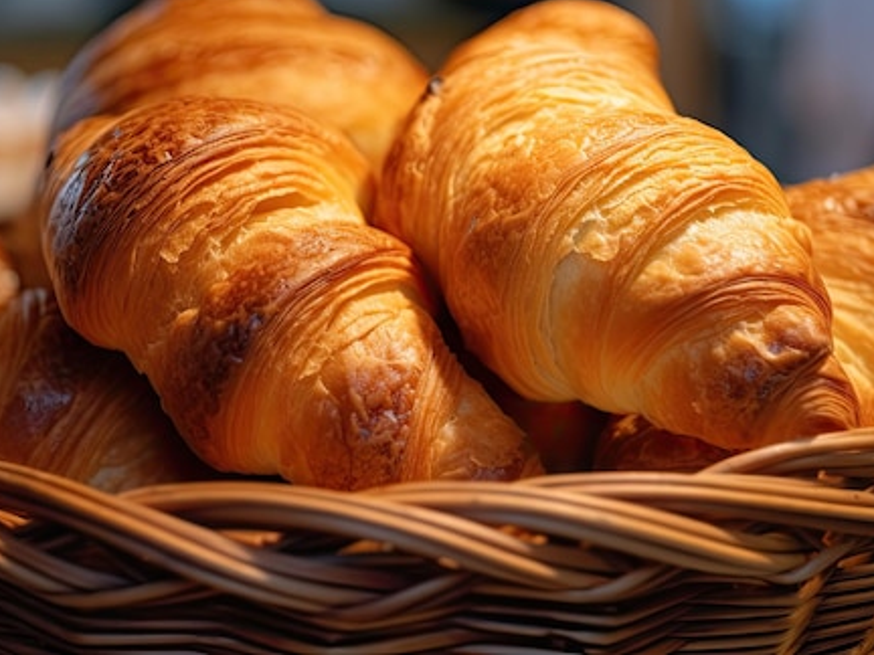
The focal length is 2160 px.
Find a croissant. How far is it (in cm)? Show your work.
Location: (261, 298)
Opposite edges: (67, 132), (516, 476)
Apparent span = √((516 - 67)² + (476 - 132)²) = 566 px
Physical span ≈ 12.5 cm
Depth = focal length × physical span / apparent span = 2160 × 12.5 / 566 = 47.7 cm
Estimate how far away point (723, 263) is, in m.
0.451
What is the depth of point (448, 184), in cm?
49.9
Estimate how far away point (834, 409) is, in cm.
43.5
